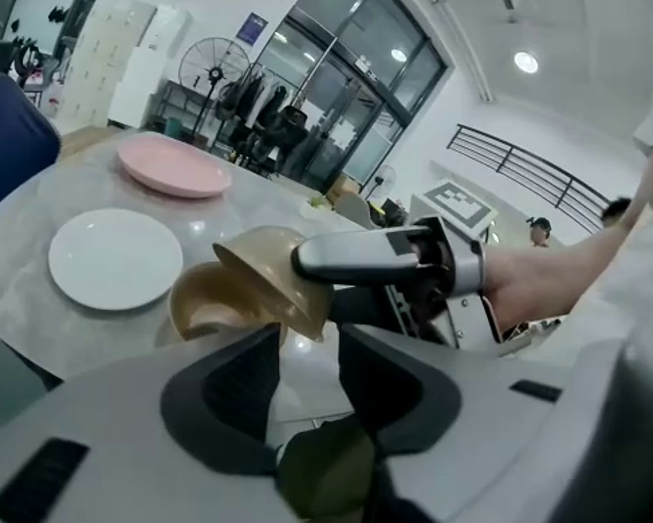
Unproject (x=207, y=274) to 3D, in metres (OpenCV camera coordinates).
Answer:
(-0.121, 0.016, 0.188)

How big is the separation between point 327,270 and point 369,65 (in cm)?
469.5

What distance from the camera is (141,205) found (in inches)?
8.95

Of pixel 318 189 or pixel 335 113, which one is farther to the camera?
pixel 318 189

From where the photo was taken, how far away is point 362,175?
14.829 feet

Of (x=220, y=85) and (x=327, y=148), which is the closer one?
(x=220, y=85)

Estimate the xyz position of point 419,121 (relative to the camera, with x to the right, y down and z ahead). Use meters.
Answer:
(2.183, -3.088, 3.726)

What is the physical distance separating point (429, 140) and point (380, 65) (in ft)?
7.062

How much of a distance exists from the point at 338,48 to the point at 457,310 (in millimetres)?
4295

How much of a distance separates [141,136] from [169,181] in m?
0.171

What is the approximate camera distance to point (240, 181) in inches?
19.82

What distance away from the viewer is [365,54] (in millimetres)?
2612

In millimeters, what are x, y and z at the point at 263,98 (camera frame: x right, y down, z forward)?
(-878, -2302, 2216)

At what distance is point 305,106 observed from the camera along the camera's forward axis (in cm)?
294.4

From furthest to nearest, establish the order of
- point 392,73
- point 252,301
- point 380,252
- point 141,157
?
1. point 392,73
2. point 141,157
3. point 252,301
4. point 380,252

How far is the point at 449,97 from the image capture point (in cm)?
351.7

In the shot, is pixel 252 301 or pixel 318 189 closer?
pixel 252 301

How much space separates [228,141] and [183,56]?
1.533 meters

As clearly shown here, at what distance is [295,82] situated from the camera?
8.413 ft

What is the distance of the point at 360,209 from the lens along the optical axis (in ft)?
5.427

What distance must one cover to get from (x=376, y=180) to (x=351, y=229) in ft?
13.378

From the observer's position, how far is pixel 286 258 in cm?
12.0

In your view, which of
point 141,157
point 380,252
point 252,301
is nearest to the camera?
point 380,252
